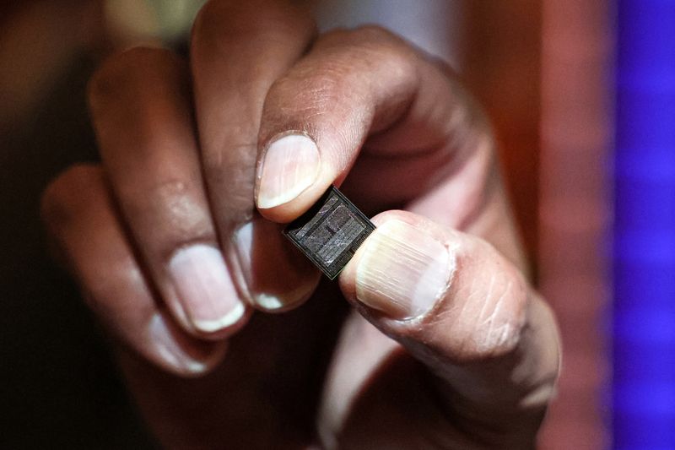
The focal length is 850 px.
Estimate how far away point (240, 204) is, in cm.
13.1
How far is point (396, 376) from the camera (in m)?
0.163
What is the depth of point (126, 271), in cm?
15.1
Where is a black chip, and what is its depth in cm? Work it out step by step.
Pixel: (330, 231)
Endpoints: (310, 258), (351, 202)
Size in pixels = sqrt((351 - 310)^2 + (258 - 202)^2) = 69 px
Real size ≈ 1.0 cm
Depth = focal length * real size / size in pixels = 850 * 1.0 / 69 = 12.3 cm
